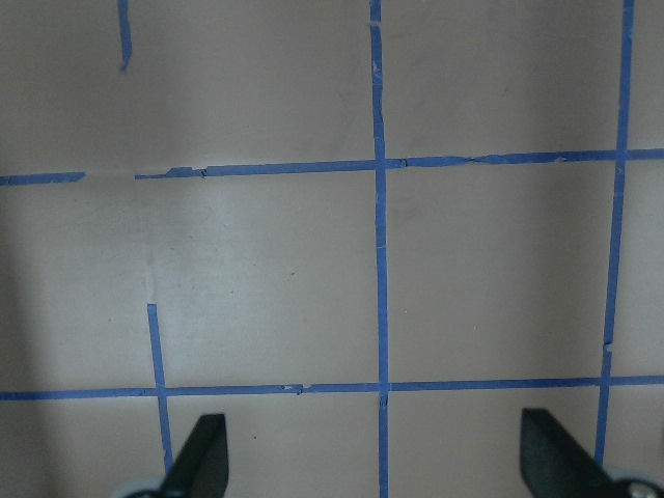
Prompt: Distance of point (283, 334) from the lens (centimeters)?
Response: 52.1 centimeters

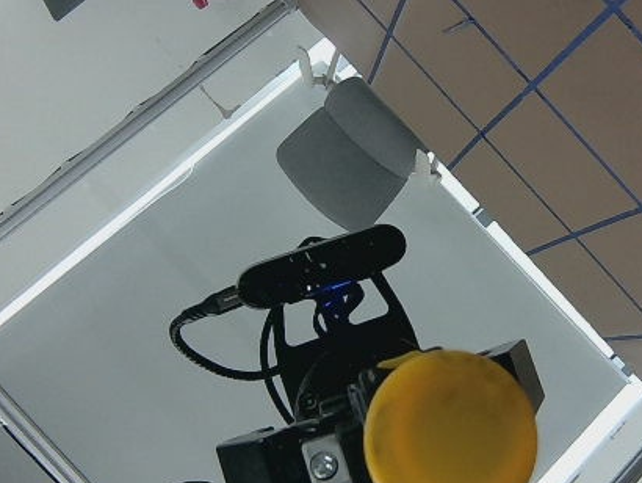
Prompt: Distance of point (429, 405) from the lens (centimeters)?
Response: 16.0 centimeters

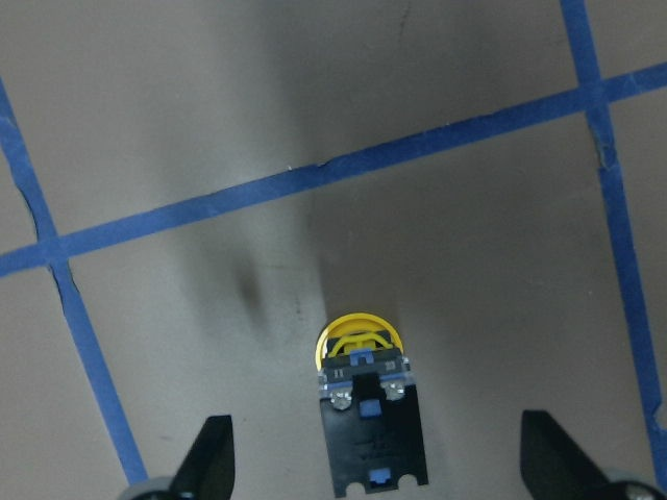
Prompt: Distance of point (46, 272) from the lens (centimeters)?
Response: 20.7 centimeters

